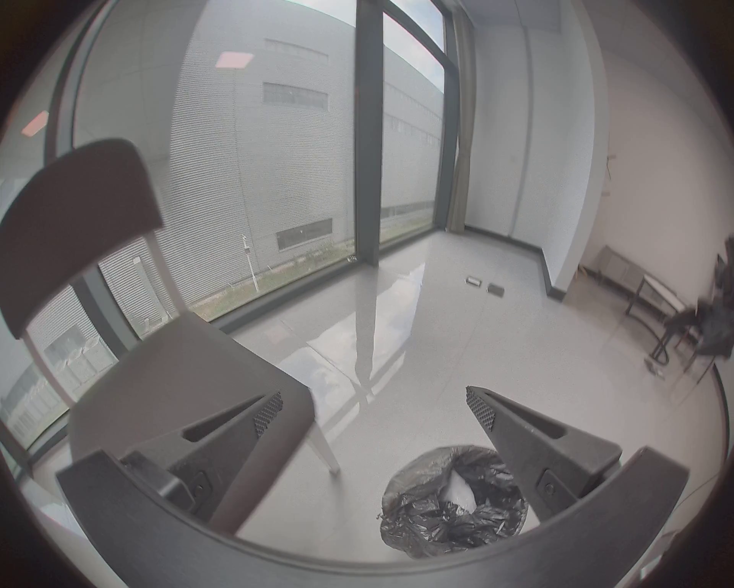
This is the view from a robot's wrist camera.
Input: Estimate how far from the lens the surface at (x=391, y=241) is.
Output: Approx. 68.4 inches.
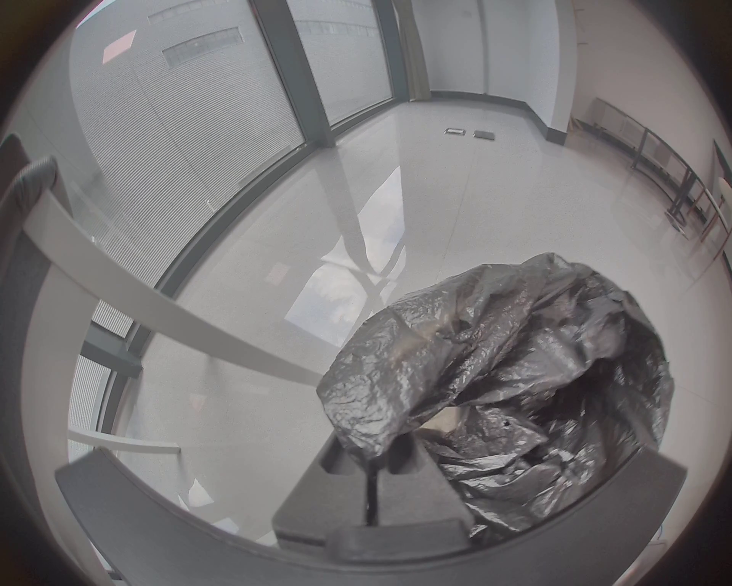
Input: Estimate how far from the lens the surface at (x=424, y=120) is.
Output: Approx. 41.4 inches.
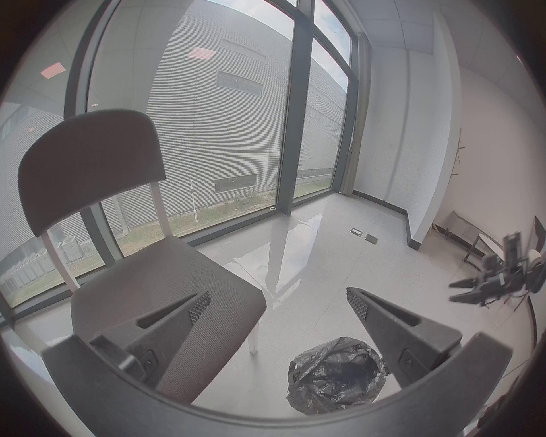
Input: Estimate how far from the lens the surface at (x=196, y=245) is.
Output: Approx. 39.2 inches.
